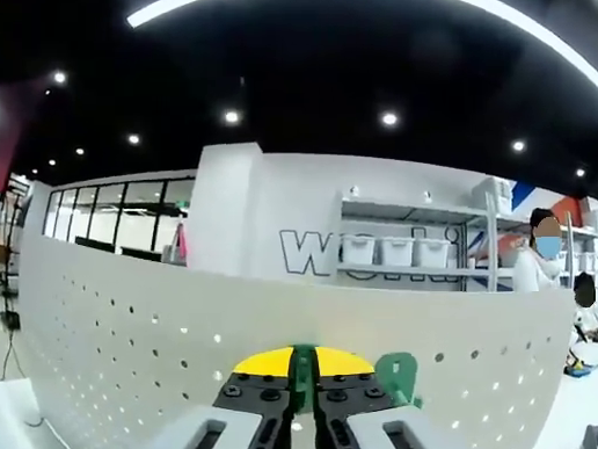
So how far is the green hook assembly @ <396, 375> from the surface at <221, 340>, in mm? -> approx. 102 mm
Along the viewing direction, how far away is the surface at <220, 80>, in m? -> approx. 2.29 m
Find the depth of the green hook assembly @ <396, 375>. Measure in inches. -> approx. 4 in
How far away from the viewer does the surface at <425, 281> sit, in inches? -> approx. 91 in
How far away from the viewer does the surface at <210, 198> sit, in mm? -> approx. 2575 mm
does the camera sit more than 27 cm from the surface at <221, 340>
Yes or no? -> no
